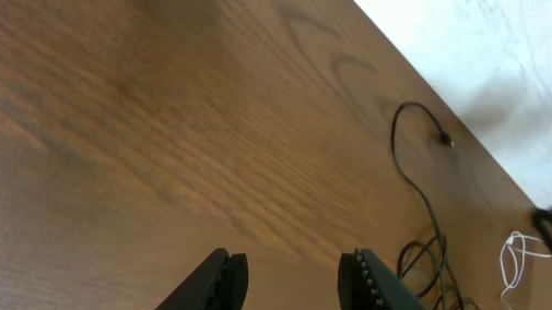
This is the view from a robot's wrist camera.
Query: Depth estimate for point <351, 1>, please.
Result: 48.6 cm
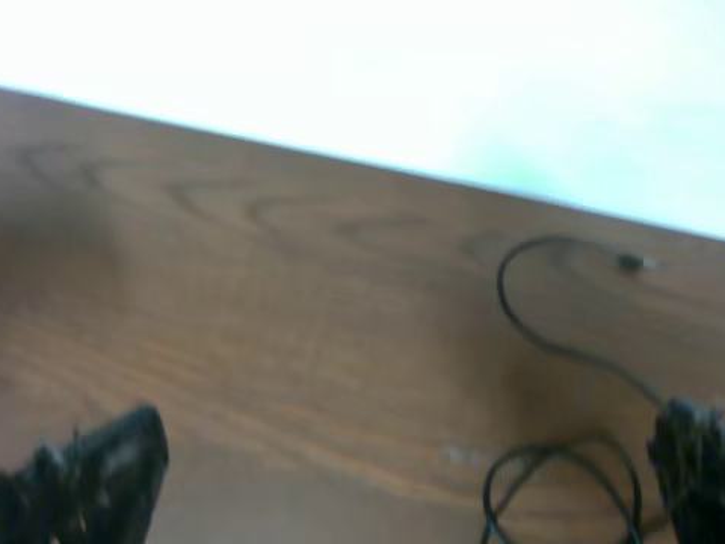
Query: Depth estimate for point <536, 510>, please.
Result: 37.8 cm
